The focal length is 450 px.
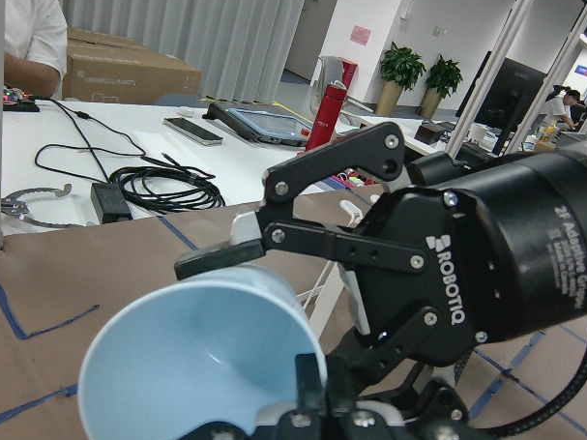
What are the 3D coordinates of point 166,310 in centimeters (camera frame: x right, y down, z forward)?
(-5.1, 3.7, 18.2)

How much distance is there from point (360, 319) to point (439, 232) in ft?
0.16

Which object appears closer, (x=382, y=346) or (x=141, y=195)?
(x=382, y=346)

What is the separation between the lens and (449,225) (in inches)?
7.28

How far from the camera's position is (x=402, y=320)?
18.7cm

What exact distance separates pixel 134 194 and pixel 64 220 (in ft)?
0.47

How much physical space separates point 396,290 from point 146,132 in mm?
1075

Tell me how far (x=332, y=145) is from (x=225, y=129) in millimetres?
1247

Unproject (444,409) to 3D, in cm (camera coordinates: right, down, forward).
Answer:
(6.7, 8.4, 19.8)

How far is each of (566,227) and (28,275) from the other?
19.85 inches

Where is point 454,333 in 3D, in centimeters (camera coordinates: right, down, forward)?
(6.9, 4.8, 19.2)

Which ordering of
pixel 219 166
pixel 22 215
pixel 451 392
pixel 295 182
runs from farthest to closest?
pixel 219 166, pixel 22 215, pixel 451 392, pixel 295 182

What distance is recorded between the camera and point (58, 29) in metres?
1.41

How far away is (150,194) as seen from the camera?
0.84 metres

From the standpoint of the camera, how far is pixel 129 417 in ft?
0.53

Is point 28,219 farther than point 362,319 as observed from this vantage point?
Yes

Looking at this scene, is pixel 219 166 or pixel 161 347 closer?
pixel 161 347

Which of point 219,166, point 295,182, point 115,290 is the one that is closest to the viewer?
point 295,182

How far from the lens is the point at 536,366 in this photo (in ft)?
2.09

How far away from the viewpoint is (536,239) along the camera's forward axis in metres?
0.17

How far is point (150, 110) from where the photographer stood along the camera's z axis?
1.32 metres

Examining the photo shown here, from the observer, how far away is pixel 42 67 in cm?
132.8

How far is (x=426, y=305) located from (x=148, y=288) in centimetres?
41.1
